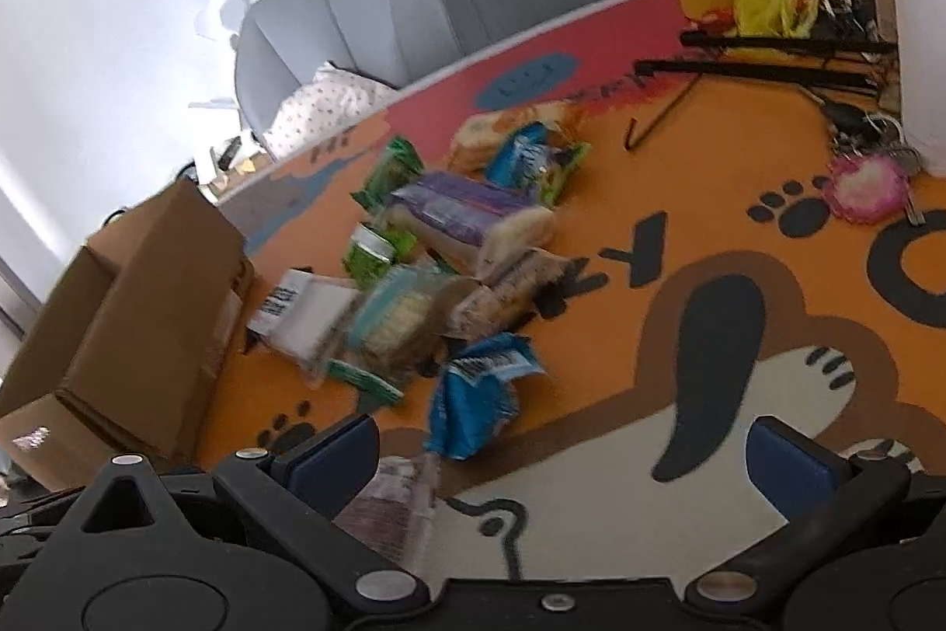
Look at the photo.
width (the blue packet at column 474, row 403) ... 0.034 m
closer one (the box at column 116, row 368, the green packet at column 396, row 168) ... the box
